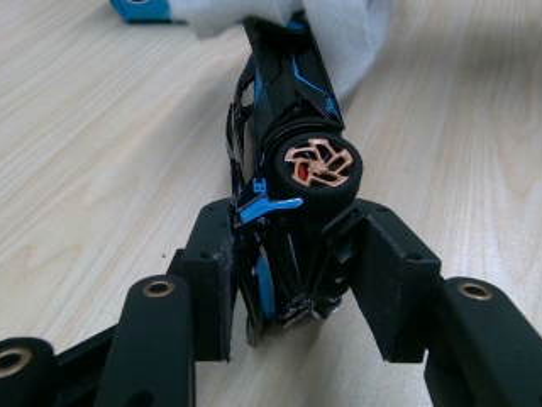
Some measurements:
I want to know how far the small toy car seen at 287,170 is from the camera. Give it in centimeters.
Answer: 7.8
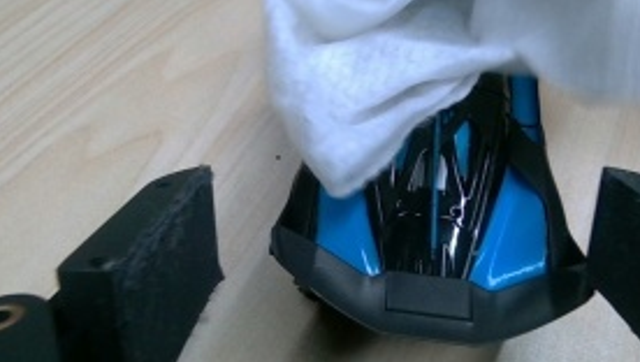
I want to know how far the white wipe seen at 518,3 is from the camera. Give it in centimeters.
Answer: 10.2
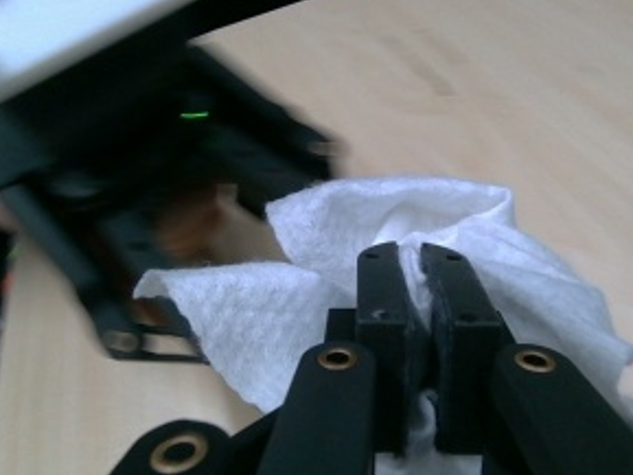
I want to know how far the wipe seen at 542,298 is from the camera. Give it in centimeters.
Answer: 8.9
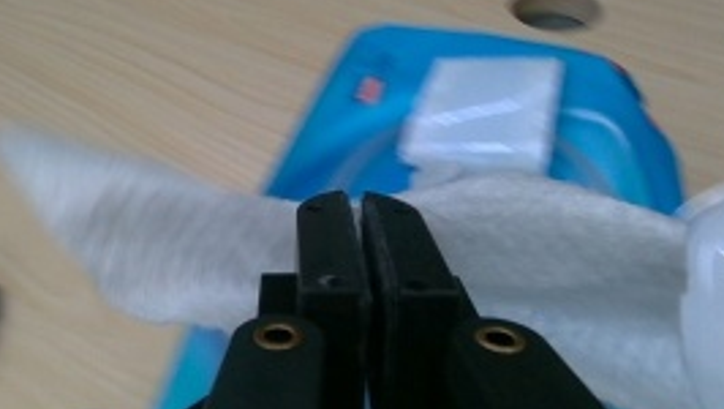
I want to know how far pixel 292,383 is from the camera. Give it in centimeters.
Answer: 6.2
